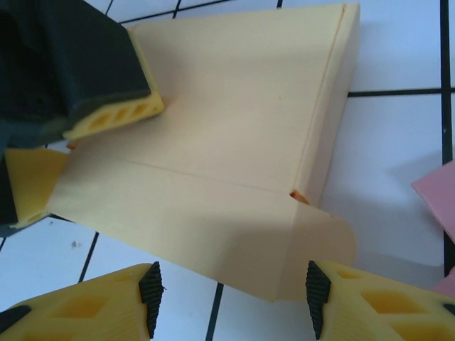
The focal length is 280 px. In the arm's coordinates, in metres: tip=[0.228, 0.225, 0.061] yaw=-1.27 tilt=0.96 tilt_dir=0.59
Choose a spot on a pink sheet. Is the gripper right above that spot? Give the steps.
Pink sheet: pixel (434, 193)
Going straight down, the gripper lands at: (243, 279)
Gap right in the image ≈ 0.072 m
Gap up in the image ≈ 0.029 m
Image right, in the arm's axes = (cos(yaw), sin(yaw)) = (cos(-1.27), sin(-1.27)) = (0.296, -0.955)
Image up, in the arm's axes = (-sin(yaw), cos(yaw)) = (0.955, 0.296)
Move = gap right × image right + gap up × image up = 0.072 × (0.296, -0.955) + 0.029 × (0.955, 0.296) = (0.049, -0.060) m
Goal = tip + move = (0.228, 0.225) + (0.049, -0.060) = (0.277, 0.165) m
Length of the move = √(0.049² + (-0.060)²) = 0.077 m
Lined up (within 0.02 m)? 0.077 ≥ 0.02, so no
